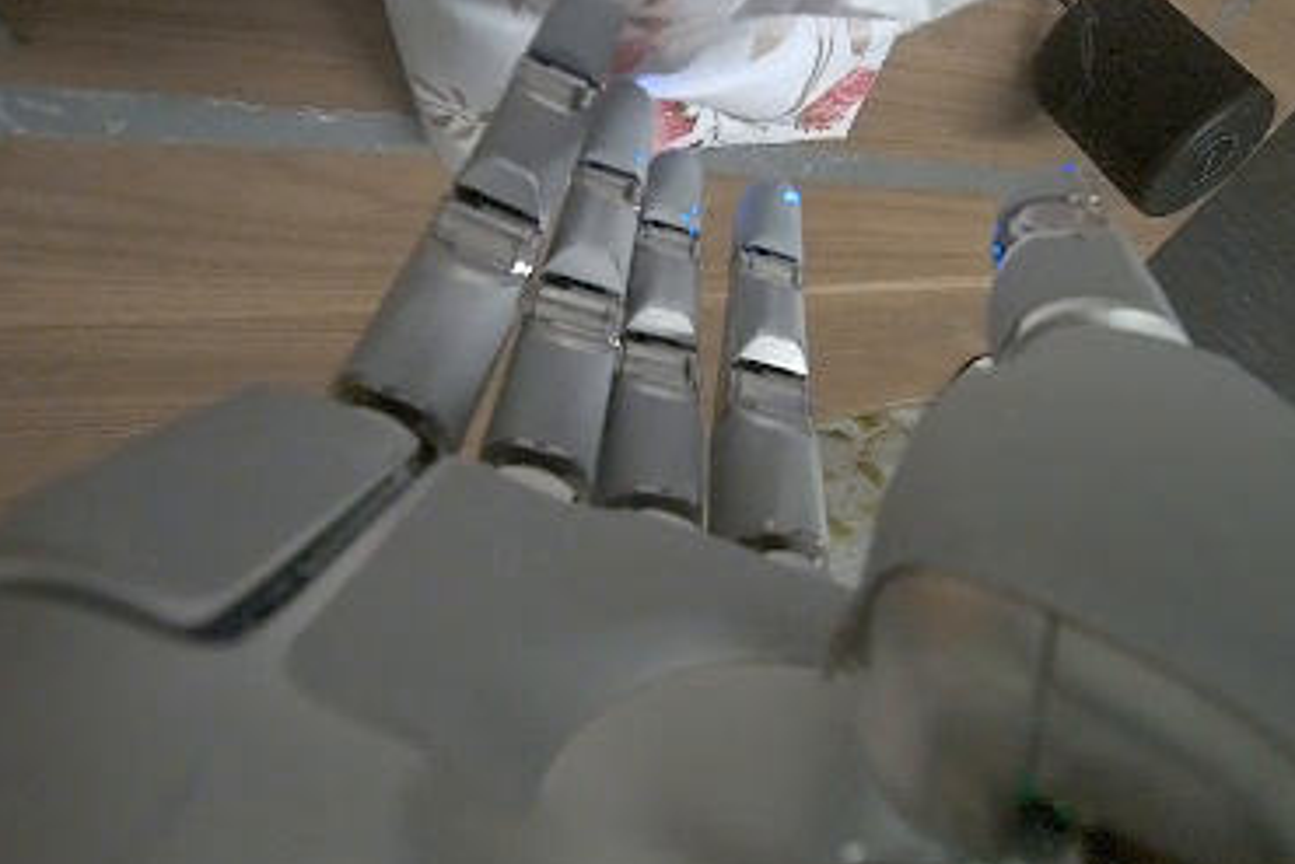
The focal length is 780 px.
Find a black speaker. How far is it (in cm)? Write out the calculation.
Location: (1160, 96)
Endpoints: (1060, 19), (1231, 175)
Size in the image = √((1231 - 1060)² + (175 - 19)²) = 231 px
Real size ≈ 12.0 cm
Depth = focal length × real size / size in the image = 780 × 12.0 / 231 = 40.5 cm
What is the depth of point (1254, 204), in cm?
164.0
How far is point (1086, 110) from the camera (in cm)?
42.6
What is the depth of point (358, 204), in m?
0.32
